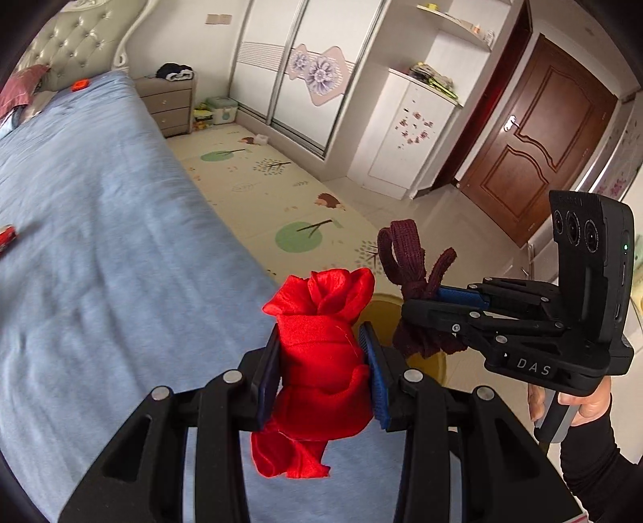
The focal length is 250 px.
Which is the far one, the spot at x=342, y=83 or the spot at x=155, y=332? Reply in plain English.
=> It's the spot at x=342, y=83.
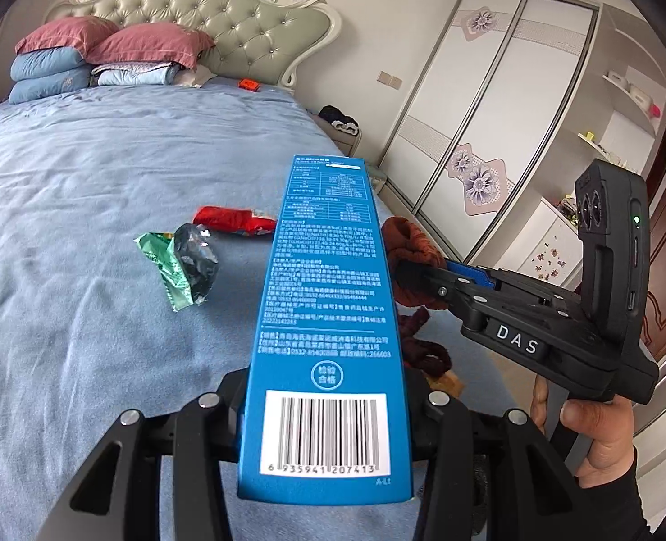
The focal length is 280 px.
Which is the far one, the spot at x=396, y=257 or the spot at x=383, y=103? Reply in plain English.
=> It's the spot at x=383, y=103.
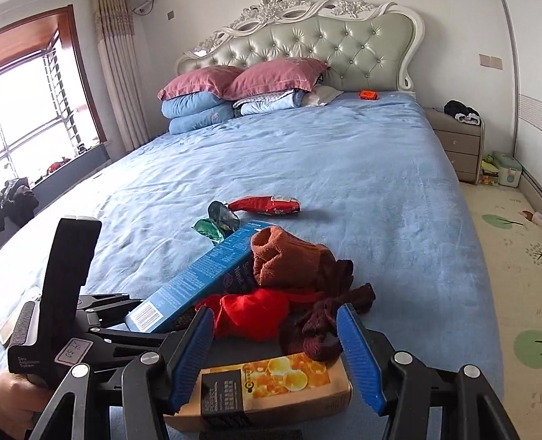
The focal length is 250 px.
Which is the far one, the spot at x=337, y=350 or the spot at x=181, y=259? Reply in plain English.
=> It's the spot at x=181, y=259.
